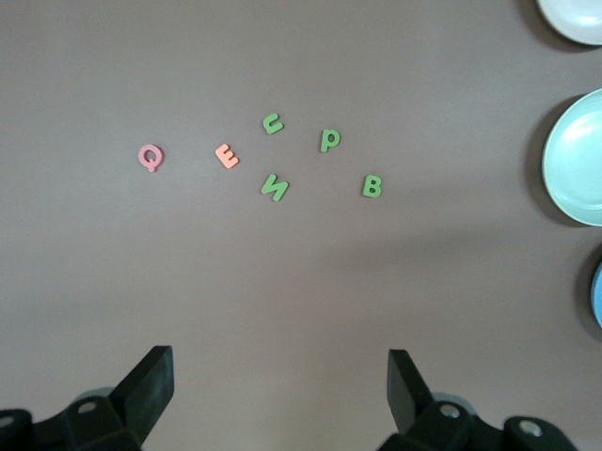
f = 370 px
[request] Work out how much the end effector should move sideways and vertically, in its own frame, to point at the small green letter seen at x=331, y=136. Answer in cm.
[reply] Right 5.0cm, then up 16.5cm.
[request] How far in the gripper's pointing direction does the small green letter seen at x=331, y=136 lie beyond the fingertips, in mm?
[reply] 383mm.
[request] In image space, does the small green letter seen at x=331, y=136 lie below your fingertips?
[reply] No.
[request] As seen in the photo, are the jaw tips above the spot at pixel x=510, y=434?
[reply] Yes.
